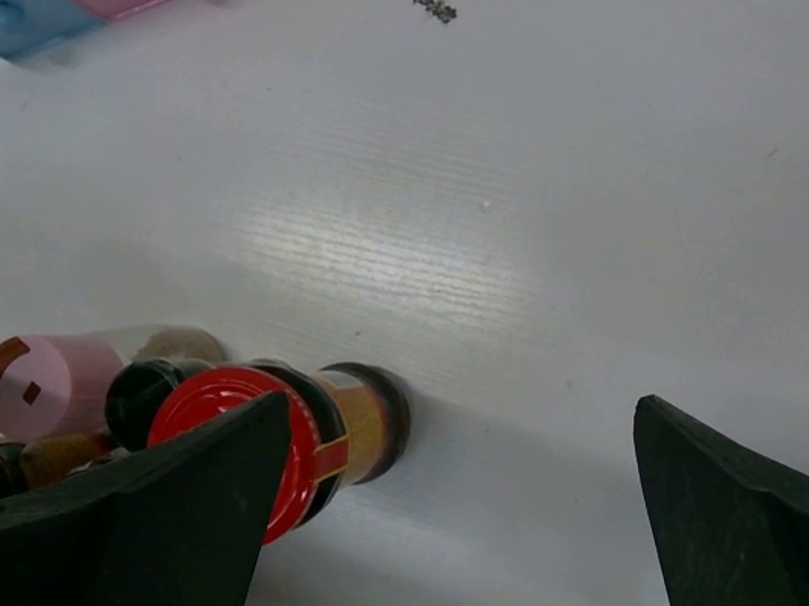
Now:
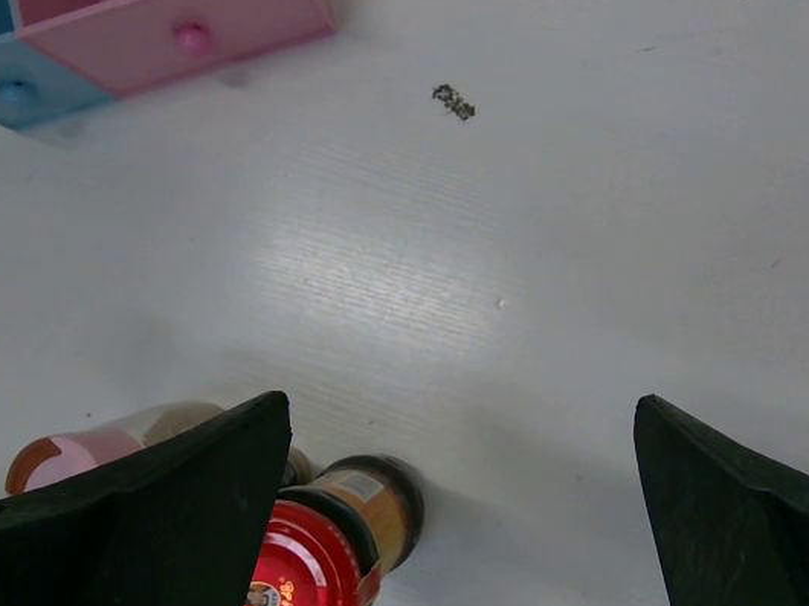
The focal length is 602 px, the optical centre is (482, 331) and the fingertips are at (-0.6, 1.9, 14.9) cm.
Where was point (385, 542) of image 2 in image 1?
[357, 429]
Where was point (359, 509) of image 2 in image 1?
[329, 391]
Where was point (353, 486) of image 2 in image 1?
[329, 377]
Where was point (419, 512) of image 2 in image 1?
[404, 418]
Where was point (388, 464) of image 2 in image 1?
[373, 371]
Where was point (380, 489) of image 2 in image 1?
[359, 385]
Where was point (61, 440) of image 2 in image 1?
[34, 340]
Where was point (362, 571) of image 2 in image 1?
[323, 438]
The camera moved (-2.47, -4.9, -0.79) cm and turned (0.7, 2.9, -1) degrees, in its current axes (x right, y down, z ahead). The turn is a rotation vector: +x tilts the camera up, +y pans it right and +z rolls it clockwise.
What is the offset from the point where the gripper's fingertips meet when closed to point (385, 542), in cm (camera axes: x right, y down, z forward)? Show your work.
Match in image 1: (357, 429)
Lens distortion: small
With the camera's turn undone = (357, 429) rotated by (-0.7, -2.9, 1) degrees = (323, 435)
Shift in y = 435 - 542 = -107 px
Pixels from centre = 435 - 331 = 104 px
Depth = (focal length × move down - pixels from centre × move ahead) / shift = (602 × (-4.9) - 104 × (-0.79)) / (-107) = (-2949.8 - (-82.16)) / (-107) = -2867.64 / (-107) = 26.8 cm
Right of the camera = (x - centre x) × depth / focal length = (385 - 482) × 26.8 / 602 = -4.3 cm
Down from the camera = (y - centre y) × depth / focal length = (542 - 331) × 26.8 / 602 = 9.4 cm
Offset = (right, down, depth) - fingertips = (-4.3, 9.4, 26.8) - (-0.6, 1.9, 14.9) = (-3.7, 7.5, 11.9) cm
Would the fingertips close on that exact spot? no
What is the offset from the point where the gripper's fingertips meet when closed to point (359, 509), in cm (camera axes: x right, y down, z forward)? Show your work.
Match in image 1: (329, 391)
Lens distortion: small
With the camera's turn undone = (329, 391) rotated by (-0.7, -2.9, 1) degrees = (295, 396)
Shift in y = 396 - 509 = -113 px
Pixels from centre = 396 - 331 = 65 px
Depth = (focal length × move down - pixels from centre × move ahead) / shift = (602 × (-4.9) - 65 × (-0.79)) / (-113) = (-2949.8 - (-51.35)) / (-113) = -2898.45 / (-113) = 25.6 cm
Right of the camera = (x - centre x) × depth / focal length = (359 - 482) × 25.6 / 602 = -5.2 cm
Down from the camera = (y - centre y) × depth / focal length = (509 - 331) × 25.6 / 602 = 7.6 cm
Offset = (right, down, depth) - fingertips = (-5.2, 7.6, 25.6) - (-0.6, 1.9, 14.9) = (-4.6, 5.7, 10.7) cm
Would the fingertips close on that exact spot? no
